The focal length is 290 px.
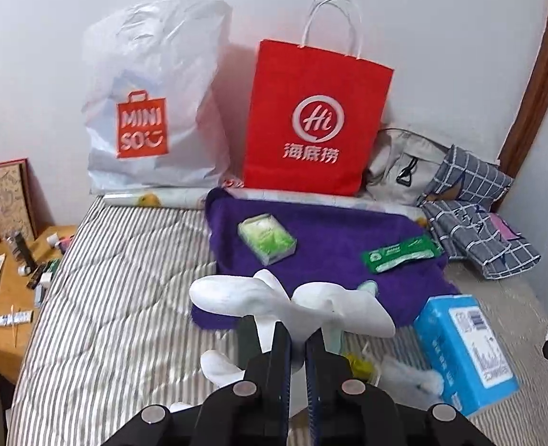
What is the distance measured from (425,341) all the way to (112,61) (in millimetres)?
585

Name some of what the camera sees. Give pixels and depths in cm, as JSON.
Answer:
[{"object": "red paper bag", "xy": [317, 120], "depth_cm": 46.7}, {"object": "purple towel", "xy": [324, 254], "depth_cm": 43.3}, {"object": "green tissue pack", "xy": [267, 235], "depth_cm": 41.4}, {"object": "flat green packet", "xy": [401, 255], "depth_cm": 42.0}, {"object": "white sock", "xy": [248, 297], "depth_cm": 12.2}, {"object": "white plastic bag", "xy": [148, 105], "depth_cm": 37.6}]

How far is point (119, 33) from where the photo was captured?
319 mm

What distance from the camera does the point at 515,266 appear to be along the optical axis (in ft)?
1.46

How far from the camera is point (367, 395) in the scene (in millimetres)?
64

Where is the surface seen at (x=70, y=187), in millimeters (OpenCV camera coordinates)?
(-502, -101, 597)

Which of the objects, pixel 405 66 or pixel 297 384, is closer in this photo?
pixel 297 384

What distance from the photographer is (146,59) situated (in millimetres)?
345

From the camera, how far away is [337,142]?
0.49 m

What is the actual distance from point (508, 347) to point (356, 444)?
471 mm

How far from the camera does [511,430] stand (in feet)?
0.71

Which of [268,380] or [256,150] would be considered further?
[256,150]

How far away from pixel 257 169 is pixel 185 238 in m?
0.18

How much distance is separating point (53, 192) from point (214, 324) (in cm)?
60.9

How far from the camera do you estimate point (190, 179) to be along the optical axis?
1.524 ft

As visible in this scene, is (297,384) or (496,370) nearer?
(297,384)

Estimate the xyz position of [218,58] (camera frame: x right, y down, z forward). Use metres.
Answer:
(-0.085, -0.243, 0.379)

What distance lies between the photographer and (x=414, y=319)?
1.130 feet
